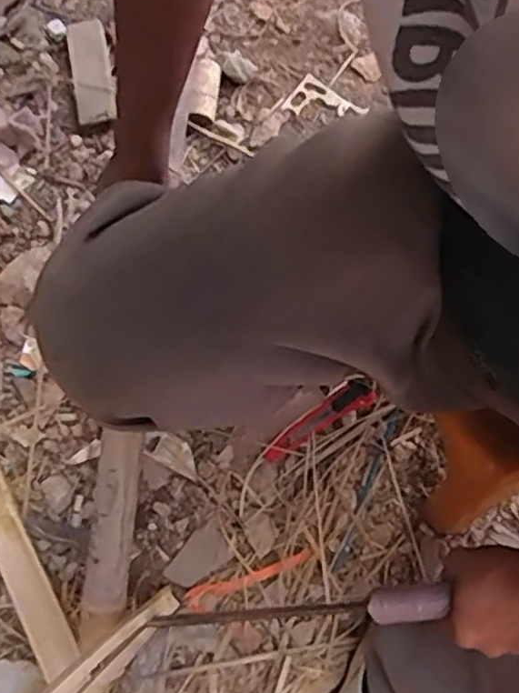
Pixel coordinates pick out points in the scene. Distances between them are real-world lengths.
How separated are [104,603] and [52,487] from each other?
200mm

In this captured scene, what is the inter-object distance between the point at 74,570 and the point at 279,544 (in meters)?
0.233

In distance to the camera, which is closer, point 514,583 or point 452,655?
point 514,583

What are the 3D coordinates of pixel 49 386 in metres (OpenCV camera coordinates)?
(-0.240, 0.047, 0.798)

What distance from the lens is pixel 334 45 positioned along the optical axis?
94.2 centimetres

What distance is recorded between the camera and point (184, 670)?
2.336ft

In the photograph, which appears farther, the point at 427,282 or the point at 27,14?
the point at 27,14

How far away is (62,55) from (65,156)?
13.9 centimetres

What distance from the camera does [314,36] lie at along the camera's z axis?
37.50 inches

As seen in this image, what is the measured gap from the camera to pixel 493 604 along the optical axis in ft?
1.663

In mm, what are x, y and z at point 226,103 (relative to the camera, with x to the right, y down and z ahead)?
(-41, -303, 913)

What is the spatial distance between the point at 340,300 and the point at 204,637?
471mm

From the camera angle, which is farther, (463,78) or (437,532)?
(437,532)

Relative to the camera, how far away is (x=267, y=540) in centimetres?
76.1

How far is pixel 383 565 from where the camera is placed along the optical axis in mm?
751

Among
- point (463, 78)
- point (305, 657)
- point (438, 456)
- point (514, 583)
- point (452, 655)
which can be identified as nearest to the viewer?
point (463, 78)

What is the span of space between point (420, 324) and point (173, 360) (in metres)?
0.232

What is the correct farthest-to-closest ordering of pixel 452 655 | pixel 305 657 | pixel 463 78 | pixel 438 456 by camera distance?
pixel 438 456
pixel 305 657
pixel 452 655
pixel 463 78

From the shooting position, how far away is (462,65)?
0.325 metres

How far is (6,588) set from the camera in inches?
29.48

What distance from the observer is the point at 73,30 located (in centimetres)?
91.2

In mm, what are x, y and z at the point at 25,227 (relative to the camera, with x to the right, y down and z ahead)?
(-283, -141, 865)

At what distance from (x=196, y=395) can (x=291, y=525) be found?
1.506ft
